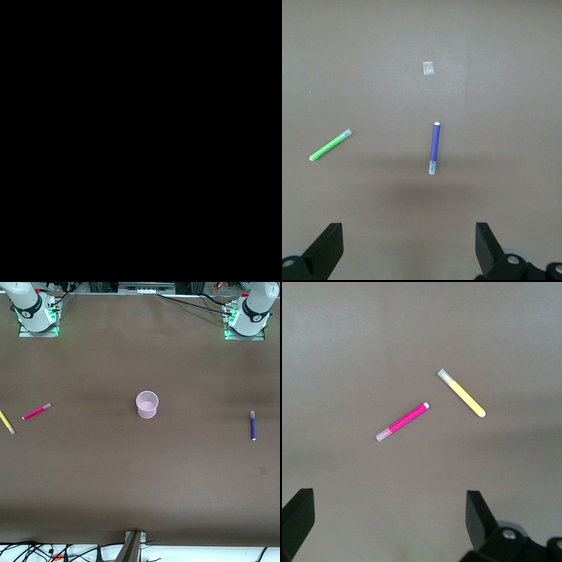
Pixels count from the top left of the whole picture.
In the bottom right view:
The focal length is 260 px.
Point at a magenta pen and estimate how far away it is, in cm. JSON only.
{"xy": [402, 422], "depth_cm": 55.6}
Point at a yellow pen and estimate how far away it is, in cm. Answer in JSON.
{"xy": [461, 393], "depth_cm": 53.3}
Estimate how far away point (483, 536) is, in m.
0.115
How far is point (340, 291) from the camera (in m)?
0.514
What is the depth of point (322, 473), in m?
0.596
